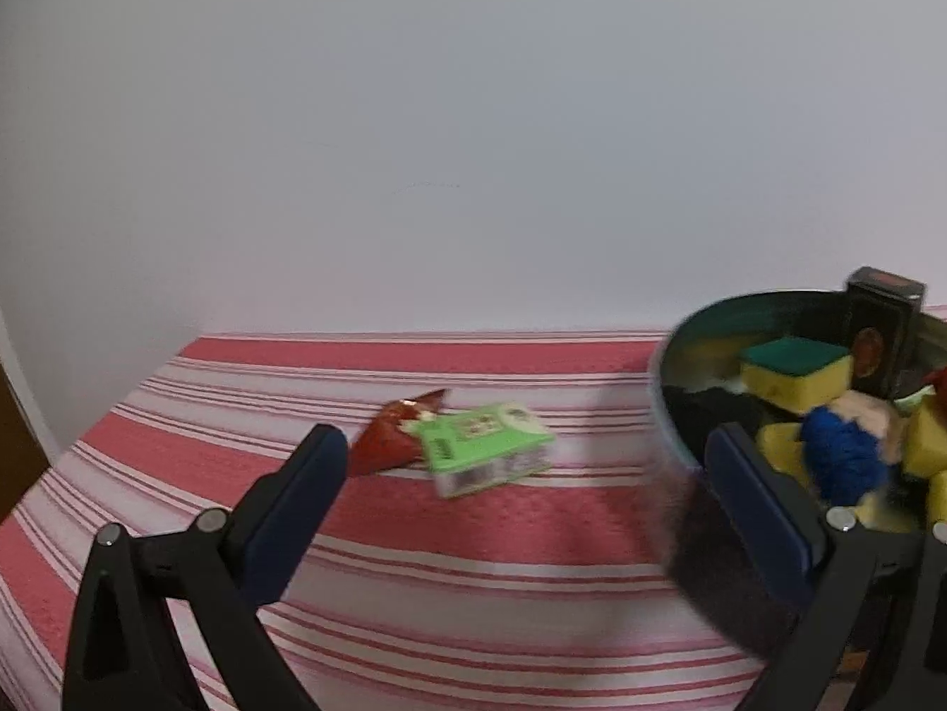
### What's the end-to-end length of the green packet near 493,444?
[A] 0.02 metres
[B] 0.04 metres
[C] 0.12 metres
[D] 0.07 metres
D

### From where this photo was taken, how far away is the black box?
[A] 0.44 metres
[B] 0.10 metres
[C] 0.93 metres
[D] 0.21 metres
D

